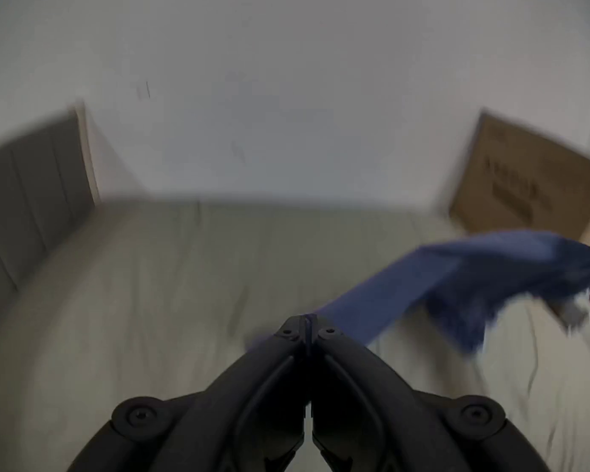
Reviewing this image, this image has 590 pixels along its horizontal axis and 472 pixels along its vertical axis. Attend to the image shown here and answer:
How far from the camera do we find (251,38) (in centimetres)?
53.3

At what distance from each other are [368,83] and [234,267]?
67.2 cm

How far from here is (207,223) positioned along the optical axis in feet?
2.13

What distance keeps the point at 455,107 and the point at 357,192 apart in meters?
0.53

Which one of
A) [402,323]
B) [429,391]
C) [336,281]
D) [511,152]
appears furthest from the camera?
[511,152]

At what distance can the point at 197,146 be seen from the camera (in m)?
0.72

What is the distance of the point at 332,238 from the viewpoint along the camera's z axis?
2.164ft

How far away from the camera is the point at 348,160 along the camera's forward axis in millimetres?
807

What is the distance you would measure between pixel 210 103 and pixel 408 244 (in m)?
0.74

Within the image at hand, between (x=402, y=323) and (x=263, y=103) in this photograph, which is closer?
(x=402, y=323)

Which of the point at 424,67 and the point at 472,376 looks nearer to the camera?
the point at 472,376

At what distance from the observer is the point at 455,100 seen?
0.68 m

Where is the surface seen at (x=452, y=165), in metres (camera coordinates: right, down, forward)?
(0.670, -0.291, 0.856)

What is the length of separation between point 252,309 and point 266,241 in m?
0.21

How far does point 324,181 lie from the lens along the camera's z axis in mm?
848

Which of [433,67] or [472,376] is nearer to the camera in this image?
[472,376]

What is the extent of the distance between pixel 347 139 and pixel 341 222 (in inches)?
11.38

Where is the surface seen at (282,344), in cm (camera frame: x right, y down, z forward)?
(-0.5, 4.2, 8.8)

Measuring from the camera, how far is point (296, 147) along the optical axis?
2.491 ft

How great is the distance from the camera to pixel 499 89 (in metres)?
0.64

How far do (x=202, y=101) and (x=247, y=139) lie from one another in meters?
0.19

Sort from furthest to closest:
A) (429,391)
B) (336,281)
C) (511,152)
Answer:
1. (511,152)
2. (336,281)
3. (429,391)

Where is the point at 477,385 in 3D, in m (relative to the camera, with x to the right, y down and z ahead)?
(0.336, 0.292, 0.312)
